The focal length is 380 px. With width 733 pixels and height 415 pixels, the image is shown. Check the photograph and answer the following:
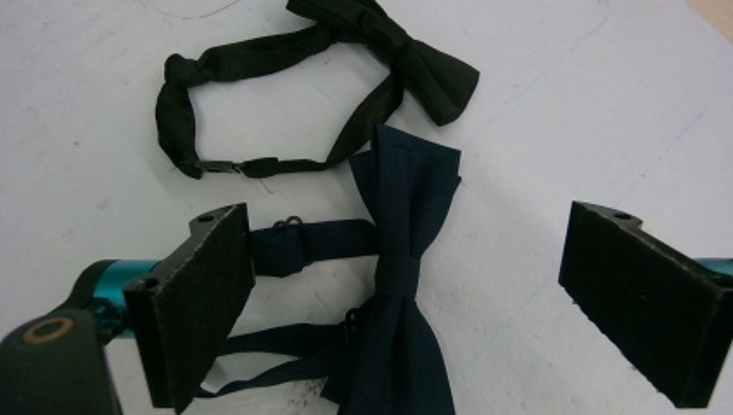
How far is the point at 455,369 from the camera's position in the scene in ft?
0.52

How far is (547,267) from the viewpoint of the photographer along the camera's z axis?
0.17m

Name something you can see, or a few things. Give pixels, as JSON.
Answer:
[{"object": "black bow tie", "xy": [346, 52]}, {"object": "navy bow tie", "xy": [398, 293]}]

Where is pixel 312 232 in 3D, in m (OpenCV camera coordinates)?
(-0.023, 0.011, 0.158)

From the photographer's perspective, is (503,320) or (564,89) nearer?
(503,320)

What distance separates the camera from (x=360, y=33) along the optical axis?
0.17 m

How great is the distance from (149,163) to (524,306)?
179 mm

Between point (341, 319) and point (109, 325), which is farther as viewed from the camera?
point (341, 319)

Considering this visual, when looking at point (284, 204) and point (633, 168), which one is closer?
point (284, 204)

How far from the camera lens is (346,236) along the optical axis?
0.16m

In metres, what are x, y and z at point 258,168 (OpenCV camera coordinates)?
(-0.046, -0.016, 0.159)

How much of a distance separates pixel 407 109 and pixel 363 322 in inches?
4.03

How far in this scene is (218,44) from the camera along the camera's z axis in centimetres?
18.3

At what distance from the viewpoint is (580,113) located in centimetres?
19.3

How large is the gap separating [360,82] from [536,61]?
0.10m

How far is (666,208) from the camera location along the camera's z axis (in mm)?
185

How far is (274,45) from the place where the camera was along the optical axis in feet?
0.56

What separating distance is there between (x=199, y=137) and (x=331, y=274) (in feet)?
0.28
